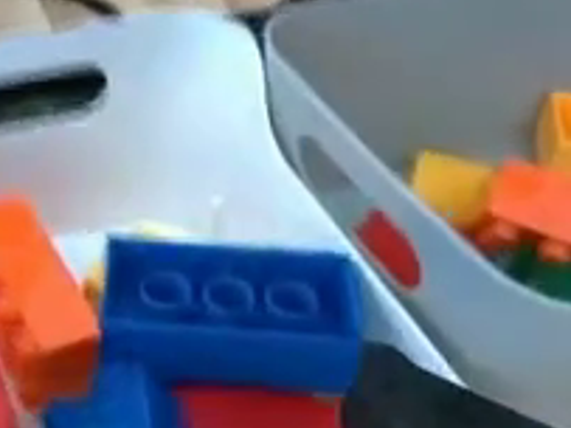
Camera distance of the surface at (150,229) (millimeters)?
306 millimeters

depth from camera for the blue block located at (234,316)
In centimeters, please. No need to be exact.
23 centimeters

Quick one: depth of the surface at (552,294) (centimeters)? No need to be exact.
30 centimeters

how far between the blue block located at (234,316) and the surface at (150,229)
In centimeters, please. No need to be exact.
9 centimeters

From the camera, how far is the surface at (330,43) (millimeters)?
315 millimeters

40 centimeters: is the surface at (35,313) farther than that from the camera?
no

